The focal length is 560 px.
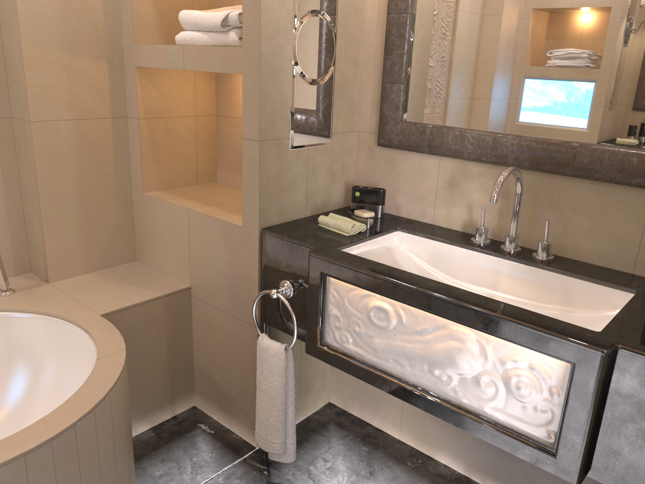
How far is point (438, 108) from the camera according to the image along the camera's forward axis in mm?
1829

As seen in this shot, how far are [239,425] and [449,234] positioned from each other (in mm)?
1067

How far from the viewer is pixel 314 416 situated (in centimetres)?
227

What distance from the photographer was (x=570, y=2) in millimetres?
1506

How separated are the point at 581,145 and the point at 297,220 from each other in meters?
0.91

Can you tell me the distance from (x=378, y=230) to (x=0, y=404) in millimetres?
1392

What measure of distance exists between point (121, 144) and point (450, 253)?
1.34m

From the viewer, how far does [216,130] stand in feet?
8.00

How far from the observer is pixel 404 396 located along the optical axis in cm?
149

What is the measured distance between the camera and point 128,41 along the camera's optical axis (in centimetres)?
209

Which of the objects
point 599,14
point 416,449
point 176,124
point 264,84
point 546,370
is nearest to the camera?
point 546,370

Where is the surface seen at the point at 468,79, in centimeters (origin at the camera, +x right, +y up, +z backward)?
(45, 51, -174)

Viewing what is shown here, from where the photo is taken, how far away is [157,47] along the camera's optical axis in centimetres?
198

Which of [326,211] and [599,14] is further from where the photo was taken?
[326,211]

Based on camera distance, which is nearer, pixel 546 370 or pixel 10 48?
pixel 546 370

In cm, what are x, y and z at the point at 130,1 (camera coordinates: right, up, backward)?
(-69, 87, -202)

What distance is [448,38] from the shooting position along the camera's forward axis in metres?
1.76

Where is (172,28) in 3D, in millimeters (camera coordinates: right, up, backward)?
(-581, 830, -2168)

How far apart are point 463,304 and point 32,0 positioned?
1.69 metres

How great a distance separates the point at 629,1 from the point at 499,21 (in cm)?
34

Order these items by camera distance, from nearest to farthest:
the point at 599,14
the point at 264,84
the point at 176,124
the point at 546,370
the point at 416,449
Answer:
the point at 546,370 → the point at 599,14 → the point at 264,84 → the point at 416,449 → the point at 176,124

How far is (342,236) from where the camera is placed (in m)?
1.77

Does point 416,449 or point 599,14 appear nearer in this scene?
point 599,14
